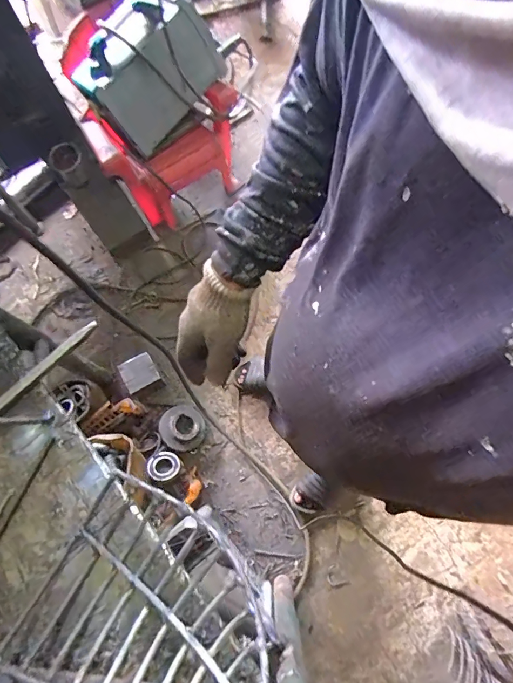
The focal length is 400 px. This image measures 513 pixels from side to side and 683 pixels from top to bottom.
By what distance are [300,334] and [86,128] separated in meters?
1.209

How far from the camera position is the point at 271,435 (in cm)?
124.8

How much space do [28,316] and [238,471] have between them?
2.933 feet

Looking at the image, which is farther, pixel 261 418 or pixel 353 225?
pixel 261 418

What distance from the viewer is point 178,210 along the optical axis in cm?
142.1

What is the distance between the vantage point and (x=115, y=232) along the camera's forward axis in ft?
4.307

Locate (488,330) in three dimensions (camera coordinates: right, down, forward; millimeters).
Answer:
(106, -5, 185)

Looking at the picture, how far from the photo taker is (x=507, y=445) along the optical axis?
0.198 meters

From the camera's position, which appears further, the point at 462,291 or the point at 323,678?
the point at 323,678

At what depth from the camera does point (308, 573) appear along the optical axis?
1136 mm

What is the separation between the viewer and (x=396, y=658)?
1.083m

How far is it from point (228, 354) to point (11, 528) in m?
0.259

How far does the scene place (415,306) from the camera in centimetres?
22.3

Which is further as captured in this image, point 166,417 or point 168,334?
point 168,334

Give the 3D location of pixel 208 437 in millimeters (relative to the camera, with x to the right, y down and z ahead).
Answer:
(-148, 294, 1236)

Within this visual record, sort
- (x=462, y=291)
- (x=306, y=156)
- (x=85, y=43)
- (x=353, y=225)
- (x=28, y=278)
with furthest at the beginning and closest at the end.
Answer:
(x=28, y=278)
(x=85, y=43)
(x=306, y=156)
(x=353, y=225)
(x=462, y=291)

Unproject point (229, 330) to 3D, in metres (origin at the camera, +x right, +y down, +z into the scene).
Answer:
(-0.030, -0.012, 0.438)

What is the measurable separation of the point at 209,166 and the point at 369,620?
4.800 feet

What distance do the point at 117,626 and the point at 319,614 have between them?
97.0 centimetres

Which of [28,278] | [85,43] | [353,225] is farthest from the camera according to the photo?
[28,278]

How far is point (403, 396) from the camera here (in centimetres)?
23.5

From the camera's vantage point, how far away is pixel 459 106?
0.498 feet

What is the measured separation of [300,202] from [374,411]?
9.48 inches
